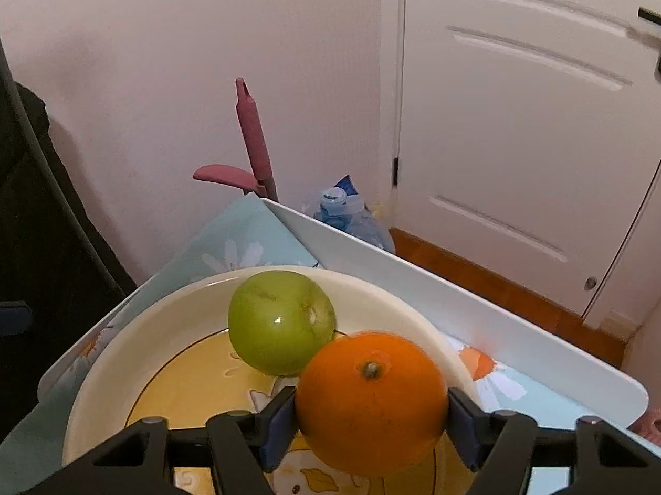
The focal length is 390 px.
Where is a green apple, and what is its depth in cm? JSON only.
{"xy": [283, 319], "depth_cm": 17.2}
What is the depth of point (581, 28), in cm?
63.6
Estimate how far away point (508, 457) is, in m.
0.074
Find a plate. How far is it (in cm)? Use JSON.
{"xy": [175, 366], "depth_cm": 20.2}
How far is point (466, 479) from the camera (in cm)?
15.5
